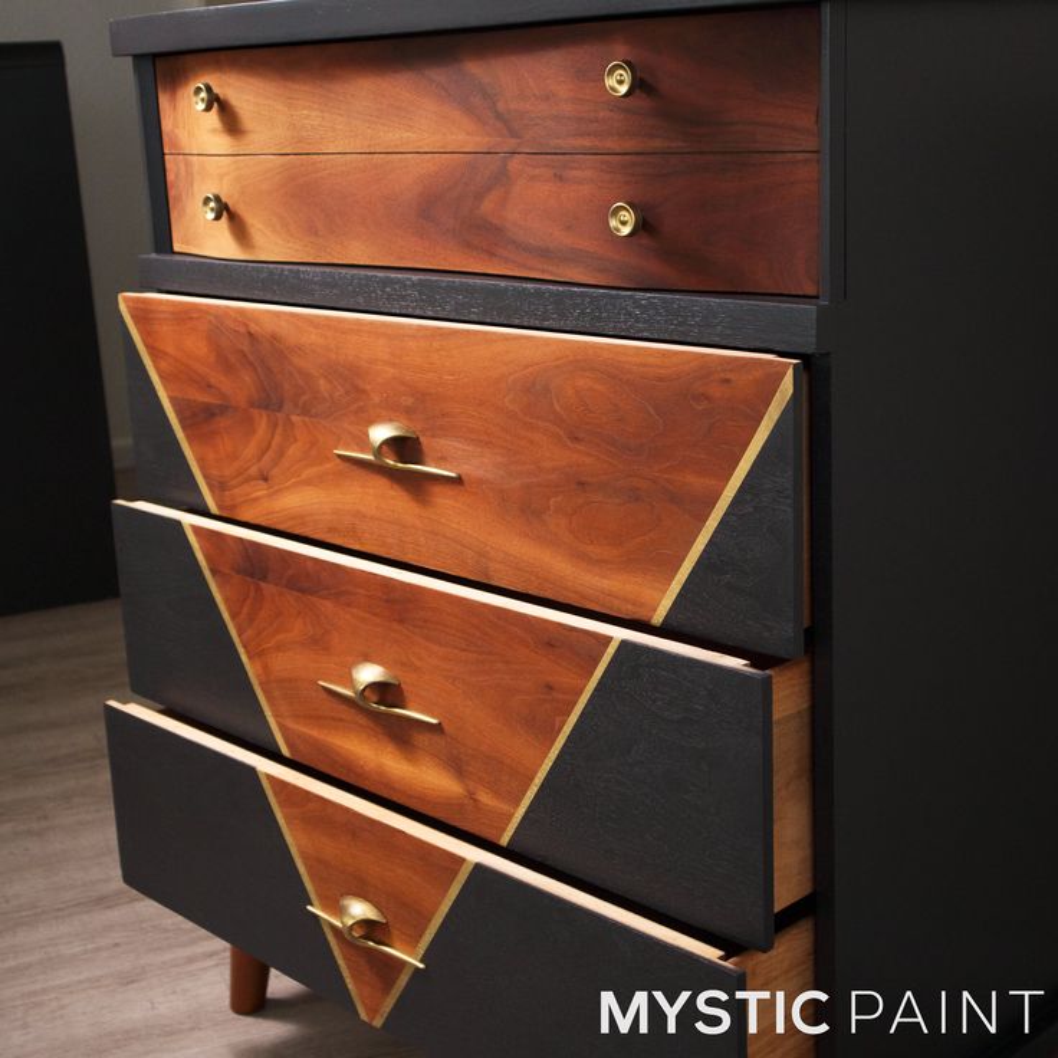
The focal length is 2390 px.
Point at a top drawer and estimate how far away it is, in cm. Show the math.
Position in the image: (513, 151)
Opposite edges: (168, 151), (818, 151)
Apparent span = 818 - 168 = 650 px
Actual span: about 68.8 cm
Depth = focal length * actual span / apparent span = 2390 * 68.8 / 650 = 253.0 cm
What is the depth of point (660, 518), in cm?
241.8
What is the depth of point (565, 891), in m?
2.57
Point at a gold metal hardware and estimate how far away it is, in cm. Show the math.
Position in the image: (384, 460)
Opposite edges: (335, 449), (460, 479)
Apparent span = sqrt((460 - 335)^2 + (479 - 449)^2) = 129 px
Actual span: about 14.4 cm
Depth = focal length * actual span / apparent span = 2390 * 14.4 / 129 = 266.8 cm
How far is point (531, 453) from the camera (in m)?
2.54
